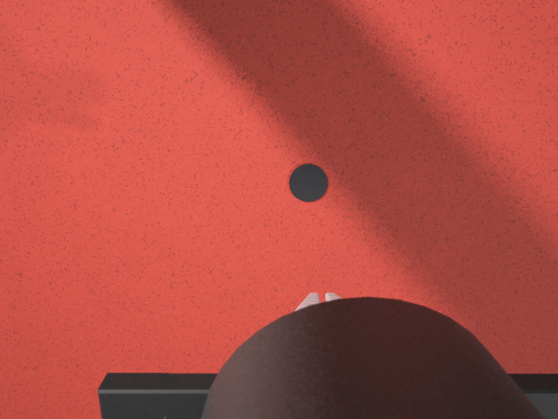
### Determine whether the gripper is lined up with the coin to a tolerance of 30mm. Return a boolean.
true

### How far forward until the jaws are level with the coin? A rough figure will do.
115mm

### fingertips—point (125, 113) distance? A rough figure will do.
167mm

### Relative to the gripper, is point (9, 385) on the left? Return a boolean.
true

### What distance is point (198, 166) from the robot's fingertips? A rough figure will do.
136mm

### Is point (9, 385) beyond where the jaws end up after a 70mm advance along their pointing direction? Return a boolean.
true

